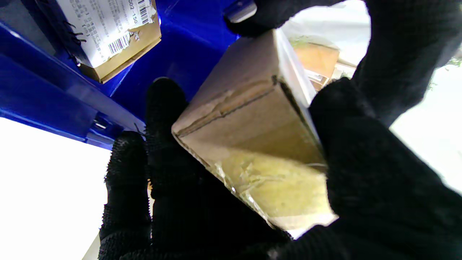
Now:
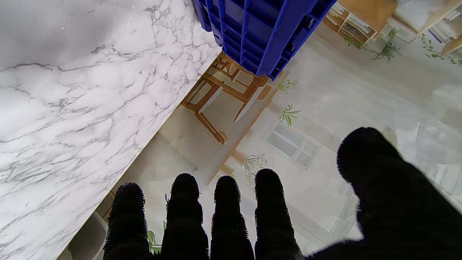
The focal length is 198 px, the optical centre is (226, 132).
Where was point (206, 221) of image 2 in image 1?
out of view
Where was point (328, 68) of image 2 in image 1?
hidden
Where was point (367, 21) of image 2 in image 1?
[316, 71]
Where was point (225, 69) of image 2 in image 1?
hidden
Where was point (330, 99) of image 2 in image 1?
hidden
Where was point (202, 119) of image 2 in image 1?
hidden
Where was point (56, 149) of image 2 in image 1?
out of view
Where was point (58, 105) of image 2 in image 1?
out of view
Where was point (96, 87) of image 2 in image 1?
out of view
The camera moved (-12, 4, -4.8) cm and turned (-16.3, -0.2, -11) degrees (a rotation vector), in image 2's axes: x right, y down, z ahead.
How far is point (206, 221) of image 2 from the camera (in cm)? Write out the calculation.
Same point in image 1: out of view, so can't triangulate
Depth by eye ≈ 58.7 cm
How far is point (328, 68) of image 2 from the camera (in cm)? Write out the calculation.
Same point in image 1: hidden, so can't triangulate
Depth by eye ≈ 73.3 cm
